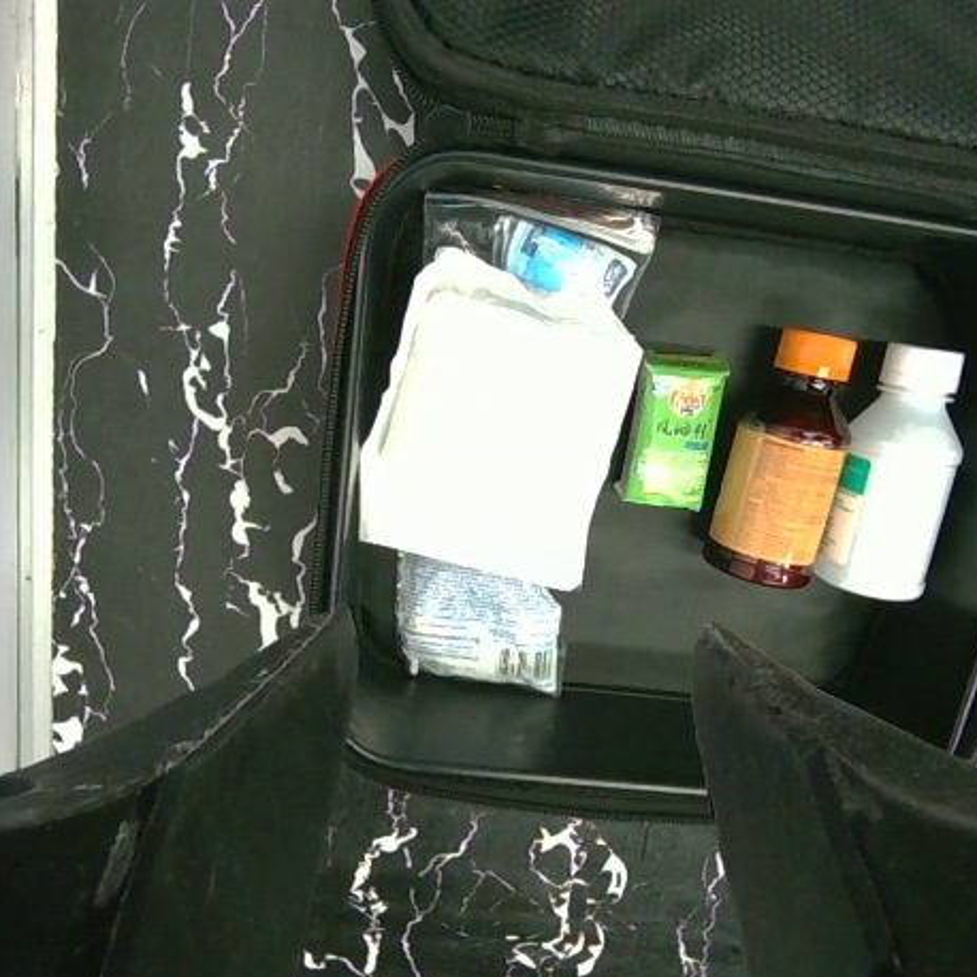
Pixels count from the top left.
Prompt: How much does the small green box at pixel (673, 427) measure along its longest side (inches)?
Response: 2.5

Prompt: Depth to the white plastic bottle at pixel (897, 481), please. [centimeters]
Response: 32.5

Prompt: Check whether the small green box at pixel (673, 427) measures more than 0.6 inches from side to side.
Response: Yes.

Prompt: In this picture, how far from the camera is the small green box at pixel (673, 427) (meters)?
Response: 0.331

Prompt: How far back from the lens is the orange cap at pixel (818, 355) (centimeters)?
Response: 31.6

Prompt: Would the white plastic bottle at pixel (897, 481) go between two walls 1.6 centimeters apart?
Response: No.

